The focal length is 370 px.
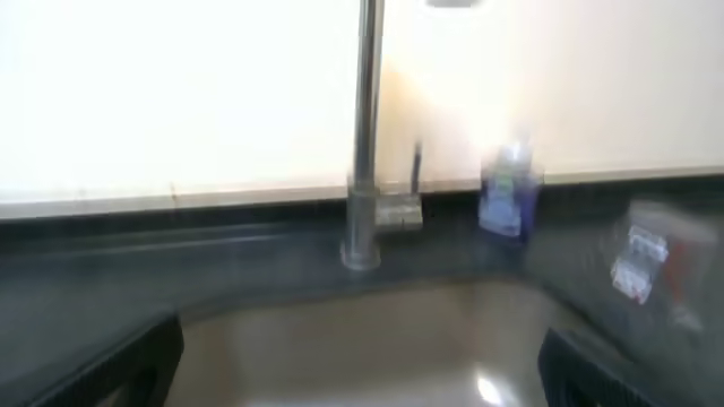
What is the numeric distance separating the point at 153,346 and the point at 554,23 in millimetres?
613

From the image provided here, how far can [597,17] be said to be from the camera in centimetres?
53.1

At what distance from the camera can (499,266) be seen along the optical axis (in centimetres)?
45.9

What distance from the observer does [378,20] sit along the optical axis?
0.359m

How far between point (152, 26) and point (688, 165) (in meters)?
0.891

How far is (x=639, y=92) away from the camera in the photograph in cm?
59.6

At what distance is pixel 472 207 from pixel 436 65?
22.3 centimetres

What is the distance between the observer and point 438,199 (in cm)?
56.6

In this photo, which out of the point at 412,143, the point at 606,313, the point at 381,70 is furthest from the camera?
the point at 412,143

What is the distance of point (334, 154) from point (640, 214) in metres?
0.374

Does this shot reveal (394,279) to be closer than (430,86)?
Yes

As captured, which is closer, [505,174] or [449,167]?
[505,174]

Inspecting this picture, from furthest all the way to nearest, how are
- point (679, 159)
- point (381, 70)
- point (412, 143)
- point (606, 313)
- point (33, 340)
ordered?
point (679, 159) > point (412, 143) > point (381, 70) > point (606, 313) > point (33, 340)

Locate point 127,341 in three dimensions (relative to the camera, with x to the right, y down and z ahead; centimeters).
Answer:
(-5.1, 2.9, 8.0)

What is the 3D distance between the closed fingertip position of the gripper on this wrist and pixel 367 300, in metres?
0.304

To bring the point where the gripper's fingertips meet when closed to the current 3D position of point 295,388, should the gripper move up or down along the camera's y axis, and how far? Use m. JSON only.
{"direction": "down", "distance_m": 0.121}

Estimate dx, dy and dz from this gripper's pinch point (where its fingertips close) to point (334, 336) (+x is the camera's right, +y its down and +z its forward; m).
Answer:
(-0.026, 0.094, 0.269)

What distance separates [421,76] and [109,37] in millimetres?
370

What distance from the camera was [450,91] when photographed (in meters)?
0.519

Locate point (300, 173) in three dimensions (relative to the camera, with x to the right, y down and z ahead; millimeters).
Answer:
(-82, -46, 508)

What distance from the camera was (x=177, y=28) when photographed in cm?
41.0

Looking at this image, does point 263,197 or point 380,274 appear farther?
point 263,197

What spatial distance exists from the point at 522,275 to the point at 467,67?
0.945 ft

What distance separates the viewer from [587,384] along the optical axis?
79 mm

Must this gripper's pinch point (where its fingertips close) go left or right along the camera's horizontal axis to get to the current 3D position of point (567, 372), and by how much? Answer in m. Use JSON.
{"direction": "right", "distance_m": 0.048}

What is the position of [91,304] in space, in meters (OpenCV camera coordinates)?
(-0.275, 0.100, 0.375)

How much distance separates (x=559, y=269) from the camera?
1.493ft
